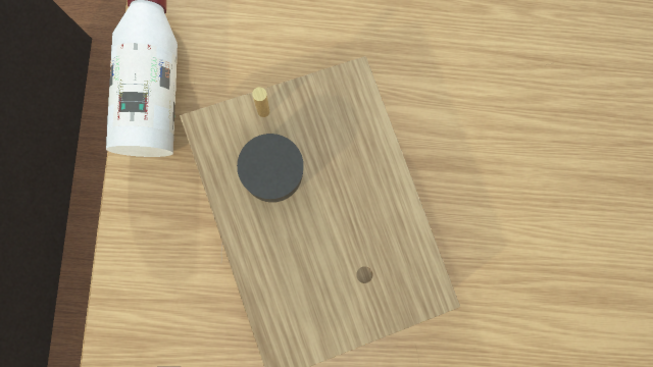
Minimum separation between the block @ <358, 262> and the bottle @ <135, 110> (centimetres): 1
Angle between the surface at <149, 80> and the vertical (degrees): 62
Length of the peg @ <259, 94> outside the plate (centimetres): 4
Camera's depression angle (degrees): 82
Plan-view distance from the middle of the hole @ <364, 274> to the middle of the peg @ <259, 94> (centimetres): 15
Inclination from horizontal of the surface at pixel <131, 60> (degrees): 5
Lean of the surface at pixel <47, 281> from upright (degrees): 0
